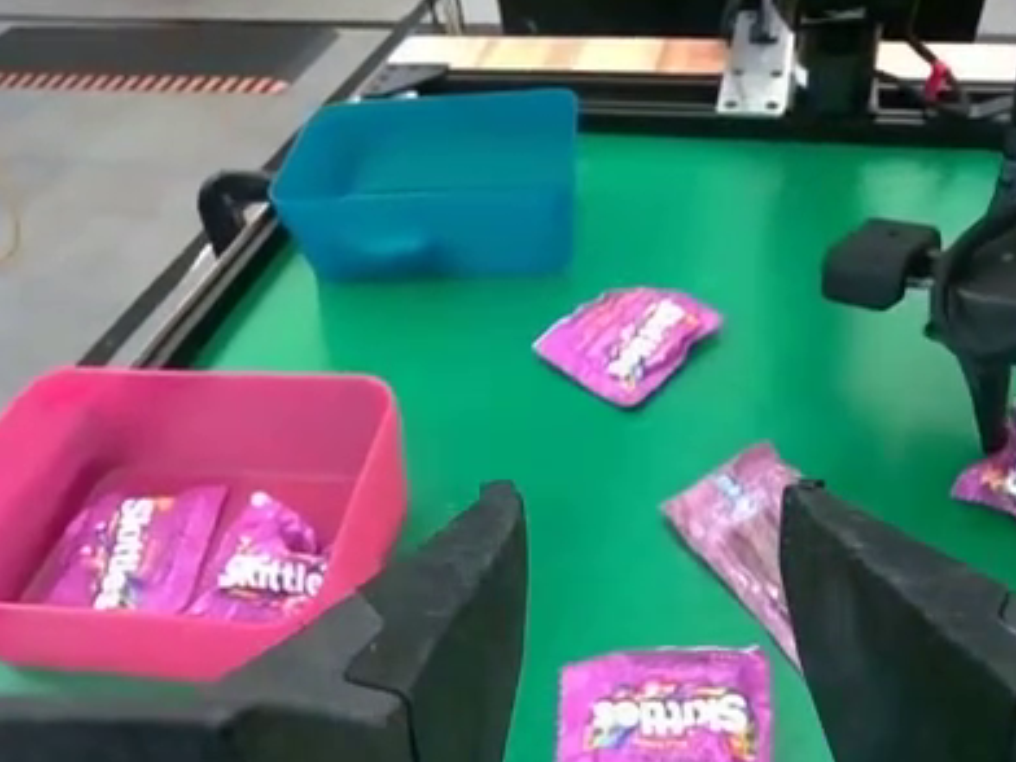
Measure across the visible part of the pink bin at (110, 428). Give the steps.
Physical span ≈ 13.7 cm
Edge pixels: (138, 674), (145, 371)
Span in pixels = √((145 − 138)² + (674 − 371)²) = 303 px
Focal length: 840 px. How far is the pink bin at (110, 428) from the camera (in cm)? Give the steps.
Distance = focal length × physical span / span in pixels = 840 × 13.7 / 303 = 38.0 cm
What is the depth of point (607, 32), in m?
1.458
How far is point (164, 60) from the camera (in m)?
2.954
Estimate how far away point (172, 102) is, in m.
2.712
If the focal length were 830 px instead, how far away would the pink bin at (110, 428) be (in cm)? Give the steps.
Distance = focal length × physical span / span in pixels = 830 × 13.7 / 303 = 37.5 cm
